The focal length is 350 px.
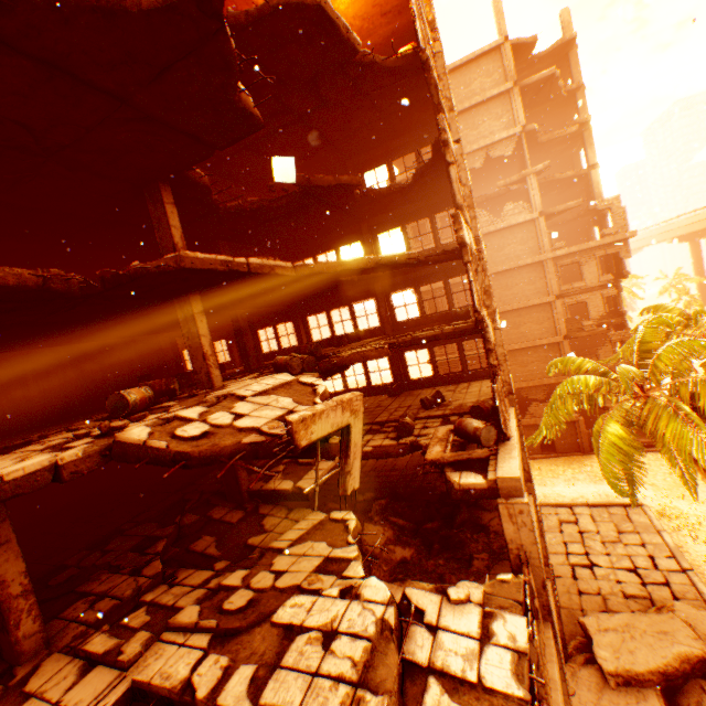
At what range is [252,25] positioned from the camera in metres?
8.52

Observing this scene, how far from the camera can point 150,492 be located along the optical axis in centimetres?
1176

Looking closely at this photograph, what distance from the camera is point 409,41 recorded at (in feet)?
47.8

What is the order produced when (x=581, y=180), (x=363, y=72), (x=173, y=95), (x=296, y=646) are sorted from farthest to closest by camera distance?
(x=581, y=180) > (x=363, y=72) > (x=173, y=95) > (x=296, y=646)

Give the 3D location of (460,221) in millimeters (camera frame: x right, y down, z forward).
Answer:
(2379, -2916, 7809)

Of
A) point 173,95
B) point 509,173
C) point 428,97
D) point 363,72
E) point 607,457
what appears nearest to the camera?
point 173,95

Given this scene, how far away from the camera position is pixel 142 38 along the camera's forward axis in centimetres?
528

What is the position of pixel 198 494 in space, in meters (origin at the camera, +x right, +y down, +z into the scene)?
(-4.66, 4.26, 10.61)

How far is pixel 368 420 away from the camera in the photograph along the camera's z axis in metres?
14.1

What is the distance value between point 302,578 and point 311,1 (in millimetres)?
12048

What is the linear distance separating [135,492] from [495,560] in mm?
11621

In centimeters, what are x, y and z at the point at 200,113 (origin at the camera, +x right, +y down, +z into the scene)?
(-309, -485, 713)

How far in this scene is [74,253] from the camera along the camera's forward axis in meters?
12.6

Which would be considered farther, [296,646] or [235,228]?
[235,228]

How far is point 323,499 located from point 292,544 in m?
7.65

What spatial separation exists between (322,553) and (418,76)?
14.8 metres

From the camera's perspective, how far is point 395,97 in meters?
13.1

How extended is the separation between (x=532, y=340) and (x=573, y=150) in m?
18.8

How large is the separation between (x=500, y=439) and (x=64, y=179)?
1234 centimetres

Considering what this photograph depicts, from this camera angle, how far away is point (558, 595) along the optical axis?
49.4 ft

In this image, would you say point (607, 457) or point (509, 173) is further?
point (509, 173)

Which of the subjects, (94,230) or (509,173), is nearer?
(94,230)

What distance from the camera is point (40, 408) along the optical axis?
12453 millimetres
